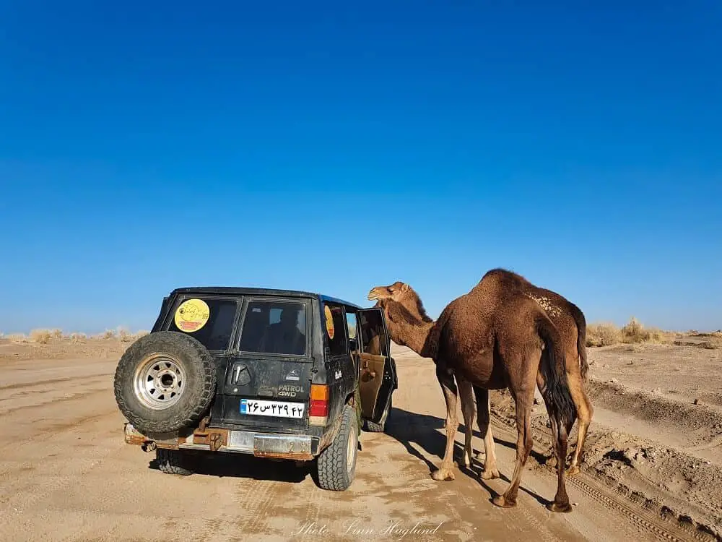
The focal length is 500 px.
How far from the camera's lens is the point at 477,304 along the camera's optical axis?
22.3ft

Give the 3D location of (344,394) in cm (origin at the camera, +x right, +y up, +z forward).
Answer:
(-20, -149, 608)

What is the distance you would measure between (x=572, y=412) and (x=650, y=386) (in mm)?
8270

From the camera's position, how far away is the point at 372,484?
6180mm

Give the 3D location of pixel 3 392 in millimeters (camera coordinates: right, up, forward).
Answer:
(-8624, -2915, 12172)

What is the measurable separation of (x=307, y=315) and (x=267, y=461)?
2.63m

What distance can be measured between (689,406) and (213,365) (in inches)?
342

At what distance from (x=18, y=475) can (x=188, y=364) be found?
2982 millimetres

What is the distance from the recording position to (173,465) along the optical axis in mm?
6105

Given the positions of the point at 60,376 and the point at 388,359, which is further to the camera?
the point at 60,376

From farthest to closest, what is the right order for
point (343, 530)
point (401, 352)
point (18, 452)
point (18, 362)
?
point (401, 352)
point (18, 362)
point (18, 452)
point (343, 530)

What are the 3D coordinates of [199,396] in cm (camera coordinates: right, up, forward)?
(-155, -120, 485)

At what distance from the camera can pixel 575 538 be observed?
477cm

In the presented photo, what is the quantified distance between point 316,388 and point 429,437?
462 centimetres

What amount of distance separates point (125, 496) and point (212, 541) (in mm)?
1577

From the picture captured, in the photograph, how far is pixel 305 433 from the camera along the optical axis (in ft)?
16.6

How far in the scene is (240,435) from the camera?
508cm

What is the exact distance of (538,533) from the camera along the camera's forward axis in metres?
4.84

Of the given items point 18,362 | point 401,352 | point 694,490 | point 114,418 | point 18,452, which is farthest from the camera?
point 401,352

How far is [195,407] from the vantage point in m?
4.83

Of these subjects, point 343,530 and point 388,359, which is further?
point 388,359

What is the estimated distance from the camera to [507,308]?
638cm

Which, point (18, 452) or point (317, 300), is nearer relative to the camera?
point (317, 300)
